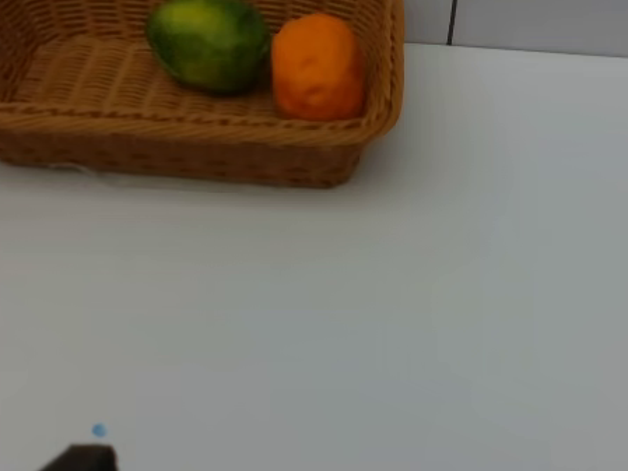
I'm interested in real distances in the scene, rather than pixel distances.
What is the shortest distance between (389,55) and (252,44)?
9.4 cm

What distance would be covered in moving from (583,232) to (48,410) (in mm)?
330

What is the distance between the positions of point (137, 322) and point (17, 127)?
0.433 feet

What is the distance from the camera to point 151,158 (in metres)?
0.54

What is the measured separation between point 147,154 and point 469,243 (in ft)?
0.68

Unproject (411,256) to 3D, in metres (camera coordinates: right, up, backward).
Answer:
(0.060, -0.013, -0.512)

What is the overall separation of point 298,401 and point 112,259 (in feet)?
0.50

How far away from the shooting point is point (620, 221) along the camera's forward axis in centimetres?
53.1

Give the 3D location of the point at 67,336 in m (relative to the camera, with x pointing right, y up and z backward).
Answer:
(-0.135, -0.056, -0.471)

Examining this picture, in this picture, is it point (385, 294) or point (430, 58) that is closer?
point (385, 294)

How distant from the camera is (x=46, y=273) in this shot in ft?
1.66

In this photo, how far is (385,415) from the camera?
0.43 metres

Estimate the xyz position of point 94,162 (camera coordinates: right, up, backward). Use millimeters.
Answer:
(-140, 46, -550)

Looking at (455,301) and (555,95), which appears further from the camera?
(555,95)

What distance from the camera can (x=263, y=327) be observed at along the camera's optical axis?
47.4 centimetres

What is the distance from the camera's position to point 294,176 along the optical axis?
1.782 ft

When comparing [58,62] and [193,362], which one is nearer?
[193,362]

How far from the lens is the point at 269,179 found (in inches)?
21.64

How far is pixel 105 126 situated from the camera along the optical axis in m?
0.49

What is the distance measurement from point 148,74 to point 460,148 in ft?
0.74

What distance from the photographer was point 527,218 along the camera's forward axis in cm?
53.4
